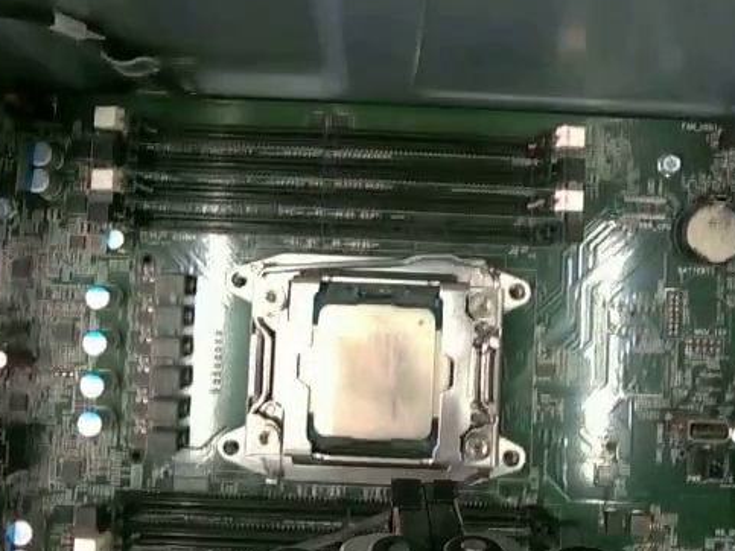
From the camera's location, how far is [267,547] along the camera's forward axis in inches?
7.90

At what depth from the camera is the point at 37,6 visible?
0.159 metres

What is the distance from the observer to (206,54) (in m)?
0.187

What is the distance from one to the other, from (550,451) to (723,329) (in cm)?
7.3

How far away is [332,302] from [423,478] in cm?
6.5

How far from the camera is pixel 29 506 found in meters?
0.203

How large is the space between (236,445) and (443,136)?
125 millimetres

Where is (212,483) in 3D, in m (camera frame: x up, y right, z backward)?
(-0.069, -0.052, -0.203)

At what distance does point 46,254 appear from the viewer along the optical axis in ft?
0.680

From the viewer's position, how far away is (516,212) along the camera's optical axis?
203 mm

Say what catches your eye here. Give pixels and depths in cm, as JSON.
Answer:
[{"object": "cpu", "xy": [375, 373], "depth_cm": 19.6}, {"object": "green motherboard", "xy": [621, 283], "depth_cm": 20.4}]

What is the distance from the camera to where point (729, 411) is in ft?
0.661

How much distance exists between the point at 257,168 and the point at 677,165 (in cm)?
14.4

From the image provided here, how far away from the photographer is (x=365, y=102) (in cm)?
20.9

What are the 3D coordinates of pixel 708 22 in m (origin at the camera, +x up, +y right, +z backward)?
(0.062, 0.083, -0.142)
